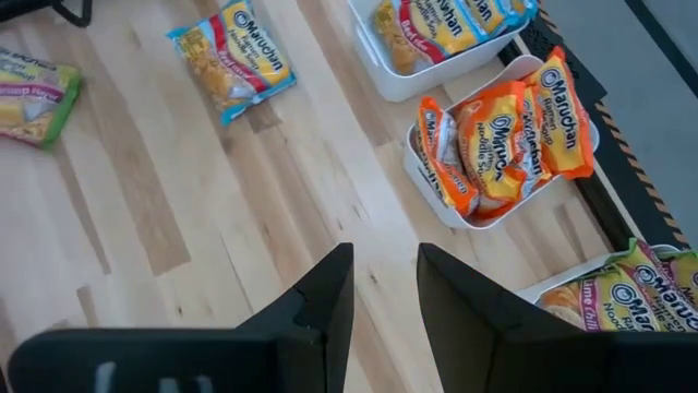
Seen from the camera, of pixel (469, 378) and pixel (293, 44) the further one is pixel (293, 44).
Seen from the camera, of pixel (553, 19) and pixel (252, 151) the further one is pixel (553, 19).
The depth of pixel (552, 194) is 46.7 centimeters.
